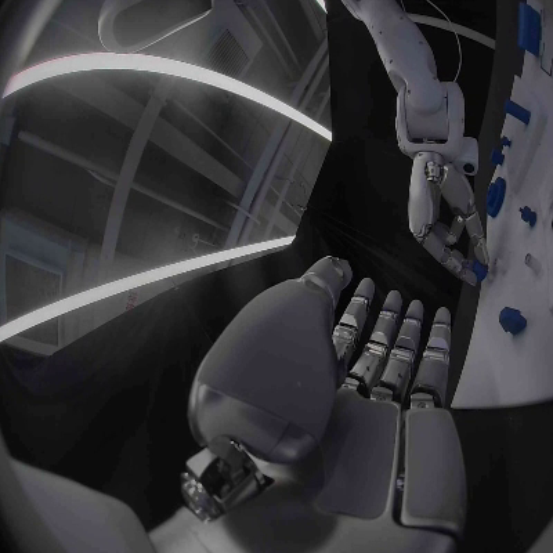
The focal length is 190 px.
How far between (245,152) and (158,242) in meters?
1.381

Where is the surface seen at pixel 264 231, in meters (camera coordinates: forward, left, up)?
(2.976, 0.191, 0.567)

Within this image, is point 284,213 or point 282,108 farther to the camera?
point 284,213

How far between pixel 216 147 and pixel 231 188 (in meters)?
0.457

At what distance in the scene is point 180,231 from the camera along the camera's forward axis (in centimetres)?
205.0

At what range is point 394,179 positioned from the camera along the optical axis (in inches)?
40.95

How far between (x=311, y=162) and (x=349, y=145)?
6.793 ft

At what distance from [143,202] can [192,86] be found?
106.2 cm

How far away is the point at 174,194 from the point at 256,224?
1.269 meters

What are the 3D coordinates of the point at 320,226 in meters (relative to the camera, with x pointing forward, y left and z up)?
(1.354, -0.318, 0.299)

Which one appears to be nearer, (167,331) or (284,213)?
(167,331)

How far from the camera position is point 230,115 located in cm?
190.6

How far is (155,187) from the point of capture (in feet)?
5.374

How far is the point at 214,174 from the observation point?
203.3cm

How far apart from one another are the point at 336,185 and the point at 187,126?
5.221ft

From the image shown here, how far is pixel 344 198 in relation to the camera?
1.290 meters

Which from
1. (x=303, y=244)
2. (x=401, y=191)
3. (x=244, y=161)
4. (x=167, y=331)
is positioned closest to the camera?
(x=167, y=331)

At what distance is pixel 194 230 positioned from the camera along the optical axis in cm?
216.5

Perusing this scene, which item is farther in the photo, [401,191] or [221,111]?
[221,111]

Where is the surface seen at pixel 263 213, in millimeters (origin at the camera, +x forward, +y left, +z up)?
(2829, 208, 762)

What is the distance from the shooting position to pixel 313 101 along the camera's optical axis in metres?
2.627

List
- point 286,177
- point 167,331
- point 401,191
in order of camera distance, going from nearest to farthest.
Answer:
point 167,331
point 401,191
point 286,177

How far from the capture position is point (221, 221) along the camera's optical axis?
2.385 m
